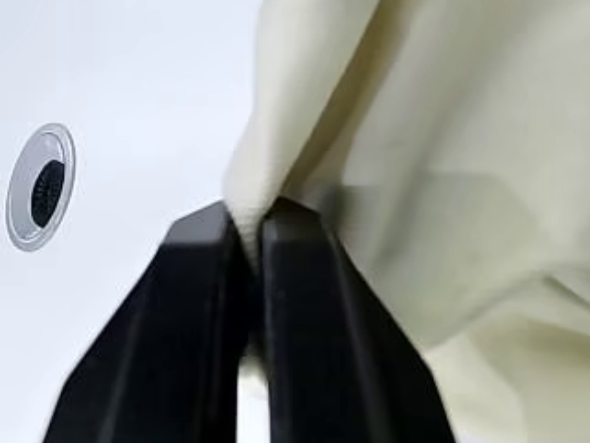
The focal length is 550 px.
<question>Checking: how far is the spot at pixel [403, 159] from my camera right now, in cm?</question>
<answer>9.8 centimetres</answer>
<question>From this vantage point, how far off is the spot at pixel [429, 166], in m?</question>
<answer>0.098 metres</answer>
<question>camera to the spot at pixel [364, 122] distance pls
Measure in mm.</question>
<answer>97 millimetres</answer>
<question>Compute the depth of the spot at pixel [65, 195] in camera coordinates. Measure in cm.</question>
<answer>25.9 centimetres</answer>
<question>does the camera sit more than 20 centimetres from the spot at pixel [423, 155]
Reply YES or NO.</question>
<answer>NO</answer>
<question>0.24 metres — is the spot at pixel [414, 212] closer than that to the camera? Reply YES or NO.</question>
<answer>YES</answer>
